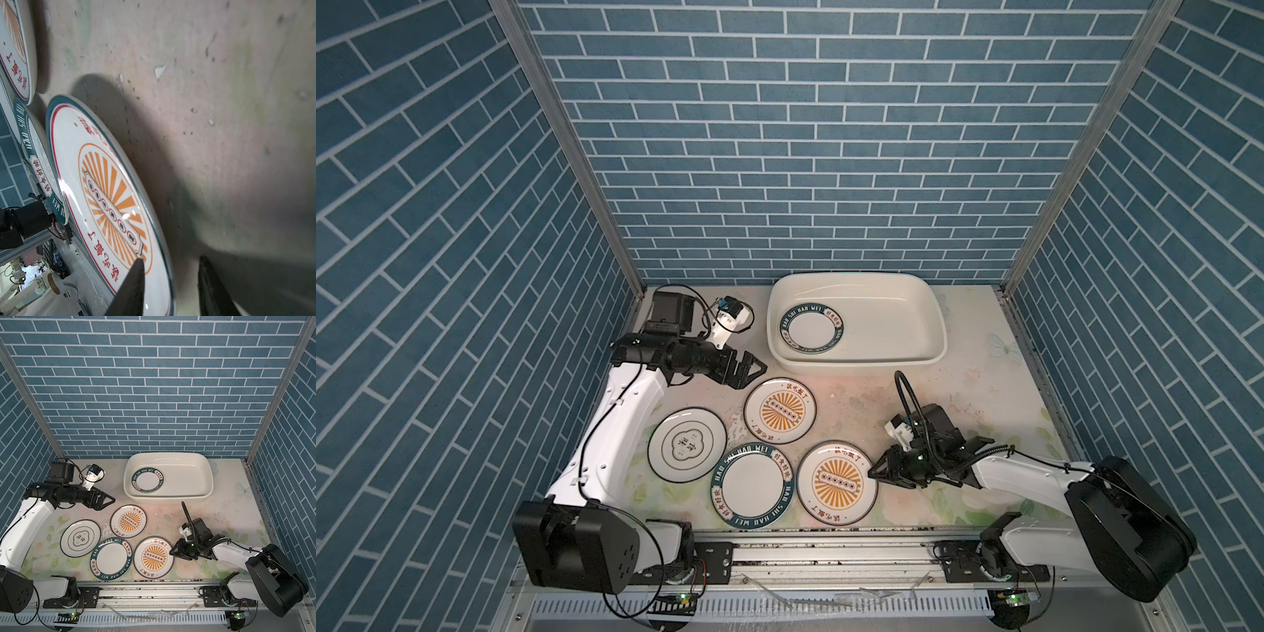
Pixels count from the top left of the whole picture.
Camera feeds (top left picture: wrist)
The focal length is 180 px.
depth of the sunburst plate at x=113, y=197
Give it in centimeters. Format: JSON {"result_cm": 13.7}
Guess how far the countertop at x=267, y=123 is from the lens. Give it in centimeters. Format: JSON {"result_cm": 5.2}
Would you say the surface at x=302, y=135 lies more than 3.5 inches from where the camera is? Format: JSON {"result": false}
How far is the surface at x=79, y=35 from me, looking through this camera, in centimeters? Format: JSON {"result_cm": 11.5}
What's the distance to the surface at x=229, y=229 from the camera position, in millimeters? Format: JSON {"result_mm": 73}
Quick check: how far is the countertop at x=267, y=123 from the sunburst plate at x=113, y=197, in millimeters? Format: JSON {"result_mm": 114}
